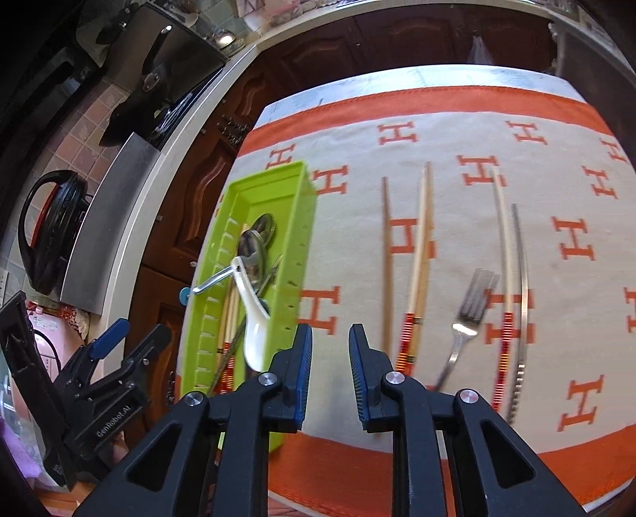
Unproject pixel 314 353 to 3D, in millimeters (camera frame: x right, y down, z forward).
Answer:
(-14, 74, 215)

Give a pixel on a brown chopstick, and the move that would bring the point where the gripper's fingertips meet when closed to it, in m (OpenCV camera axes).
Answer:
(386, 255), offset (0.052, -0.053, 0.089)

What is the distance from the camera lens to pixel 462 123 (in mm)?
229

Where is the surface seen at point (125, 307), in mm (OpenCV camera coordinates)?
(-327, 55, 287)

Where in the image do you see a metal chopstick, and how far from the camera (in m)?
[524, 305], 0.152 m

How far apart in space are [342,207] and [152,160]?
1.429 feet

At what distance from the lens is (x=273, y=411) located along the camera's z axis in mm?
67

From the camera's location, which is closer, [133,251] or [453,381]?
[453,381]

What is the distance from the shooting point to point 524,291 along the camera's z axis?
0.509 ft

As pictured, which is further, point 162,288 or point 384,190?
point 162,288

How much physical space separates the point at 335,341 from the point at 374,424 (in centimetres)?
14.6

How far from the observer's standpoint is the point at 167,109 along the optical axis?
0.522 meters

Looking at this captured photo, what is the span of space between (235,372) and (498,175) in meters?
0.352

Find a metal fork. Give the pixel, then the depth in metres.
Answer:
[467,318], 0.171 metres

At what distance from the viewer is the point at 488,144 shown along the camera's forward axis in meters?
0.207

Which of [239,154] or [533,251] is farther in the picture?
[239,154]

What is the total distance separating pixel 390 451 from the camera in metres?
0.157

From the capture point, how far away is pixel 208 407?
0.214 ft

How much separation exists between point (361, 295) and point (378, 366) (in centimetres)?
13.0

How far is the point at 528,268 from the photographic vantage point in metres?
0.158
